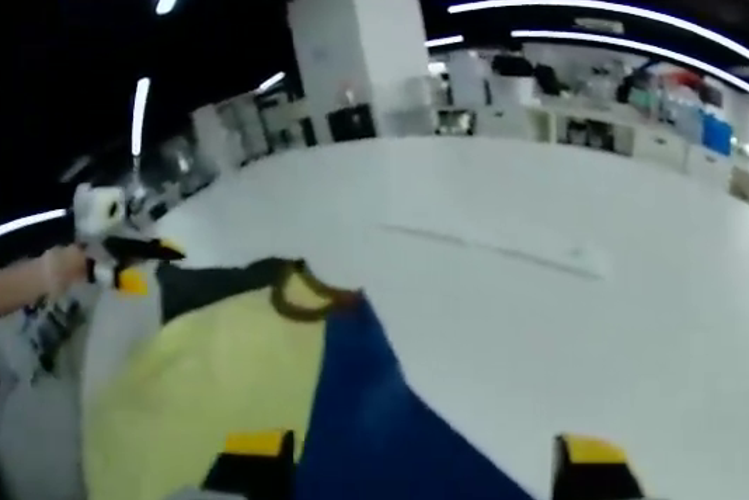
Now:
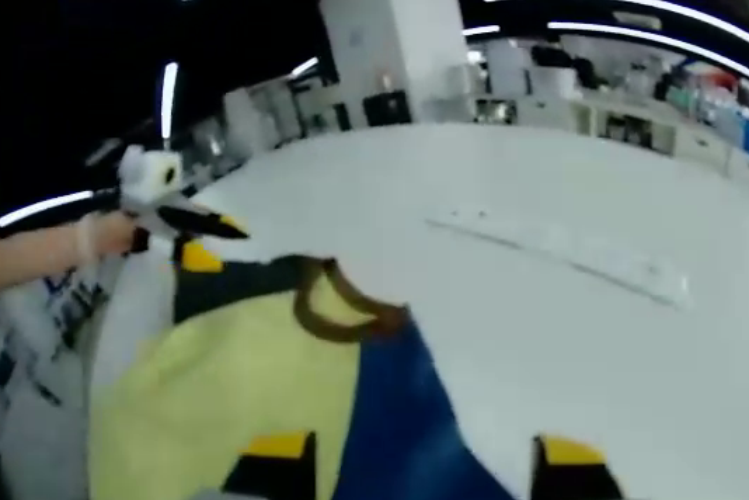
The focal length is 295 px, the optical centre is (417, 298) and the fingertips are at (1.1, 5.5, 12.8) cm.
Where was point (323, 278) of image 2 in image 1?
[294, 275]
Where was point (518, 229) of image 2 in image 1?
[476, 230]
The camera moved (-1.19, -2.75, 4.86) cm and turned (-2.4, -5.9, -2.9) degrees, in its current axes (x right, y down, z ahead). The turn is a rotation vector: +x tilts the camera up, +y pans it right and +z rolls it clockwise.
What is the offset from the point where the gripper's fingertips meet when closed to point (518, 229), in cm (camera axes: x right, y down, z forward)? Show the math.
Match in image 1: (476, 230)
Lens distortion: too large to triangulate
Depth by eye: about 30.6 cm
Right of the camera: about 11.0 cm
Down from the camera: about -7.5 cm
Offset = (right, down, depth) - fingertips = (11.0, -7.5, 30.6) - (1.1, 5.5, 12.8) = (9.9, -13.0, 17.8) cm
Between the fingers? no
